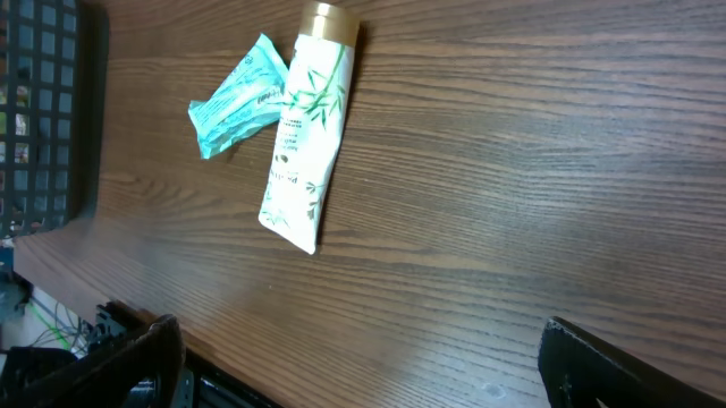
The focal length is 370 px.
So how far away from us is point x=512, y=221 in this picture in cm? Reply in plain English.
Estimated at 26.5 cm.
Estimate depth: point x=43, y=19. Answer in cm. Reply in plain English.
The depth is 46.9 cm.
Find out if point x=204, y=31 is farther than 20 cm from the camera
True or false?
true
